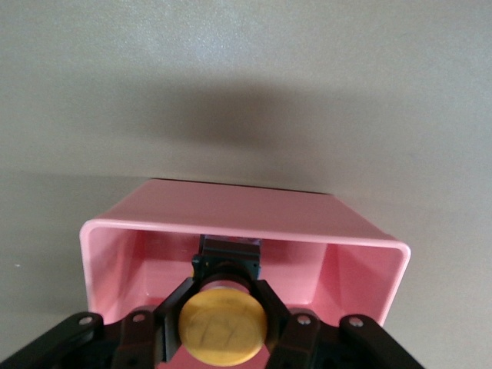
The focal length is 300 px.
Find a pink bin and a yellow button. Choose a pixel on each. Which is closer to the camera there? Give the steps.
Pink bin: pixel (330, 264), depth ~ 20.3 cm
Yellow button: pixel (223, 320), depth ~ 12.2 cm
Compare the depths: 12.2 < 20.3
Answer: yellow button
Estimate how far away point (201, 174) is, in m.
0.187
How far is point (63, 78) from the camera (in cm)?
16.1
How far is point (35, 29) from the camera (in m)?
0.152
